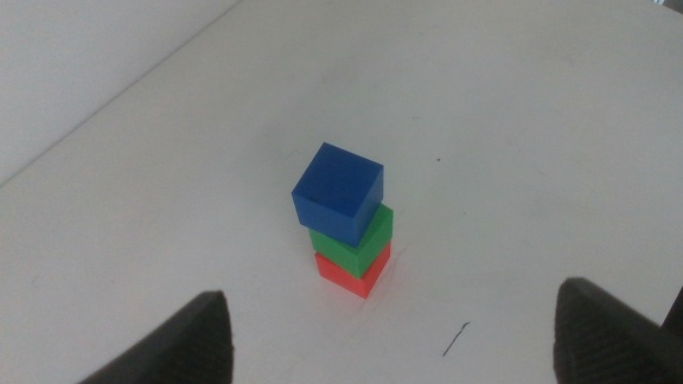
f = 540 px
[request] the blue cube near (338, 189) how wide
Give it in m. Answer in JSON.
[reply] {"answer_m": 0.059}
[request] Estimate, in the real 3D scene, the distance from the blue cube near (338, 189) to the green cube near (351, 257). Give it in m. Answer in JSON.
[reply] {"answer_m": 0.068}
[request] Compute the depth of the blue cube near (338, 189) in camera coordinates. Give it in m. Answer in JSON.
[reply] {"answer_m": 0.385}
